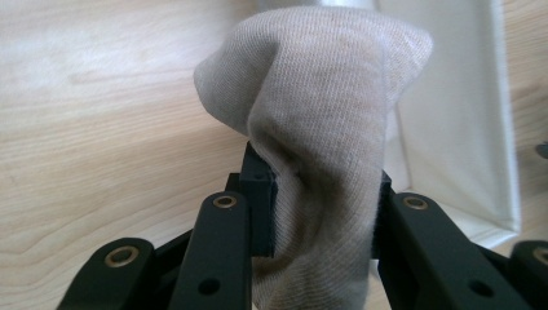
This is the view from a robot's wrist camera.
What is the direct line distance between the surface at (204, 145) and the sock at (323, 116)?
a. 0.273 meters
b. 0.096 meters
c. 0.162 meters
c

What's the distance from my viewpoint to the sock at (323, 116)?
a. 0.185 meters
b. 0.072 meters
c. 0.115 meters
b

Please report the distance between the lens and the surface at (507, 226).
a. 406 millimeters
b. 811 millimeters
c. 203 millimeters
c

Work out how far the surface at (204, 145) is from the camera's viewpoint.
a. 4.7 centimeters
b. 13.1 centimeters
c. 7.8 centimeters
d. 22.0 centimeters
d

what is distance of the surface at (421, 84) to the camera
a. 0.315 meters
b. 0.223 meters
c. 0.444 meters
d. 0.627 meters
b

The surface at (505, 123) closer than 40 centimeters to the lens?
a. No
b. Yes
b

